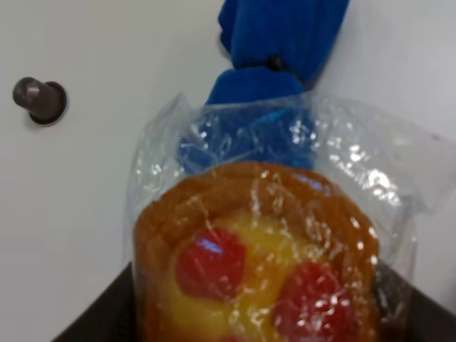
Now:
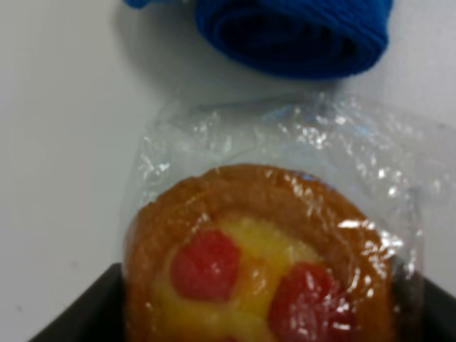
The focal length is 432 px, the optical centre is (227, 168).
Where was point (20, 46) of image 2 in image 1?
[121, 194]
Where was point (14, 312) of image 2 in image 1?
out of view
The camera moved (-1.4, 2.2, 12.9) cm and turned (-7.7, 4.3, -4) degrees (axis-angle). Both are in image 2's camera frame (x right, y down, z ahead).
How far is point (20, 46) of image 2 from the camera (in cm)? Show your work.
In image 1: (121, 194)
Lens distortion: small
With the camera's turn undone = (121, 194) rotated by (7.7, -4.3, 4) degrees = (86, 127)
Parallax in y = 127 - 46 = 81 px
Pixels from centre = 127 - 168 = -41 px
Depth = (focal length * move down - pixels from centre * move ahead) / parallax = (432 * 2.2 - (-41) * 12.9) / 81 = (950.4 - (-528.9)) / 81 = 1479.3 / 81 = 18.3 cm
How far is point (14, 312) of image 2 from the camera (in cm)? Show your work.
In image 1: out of view, so can't triangulate
Depth by eye: about 16.8 cm
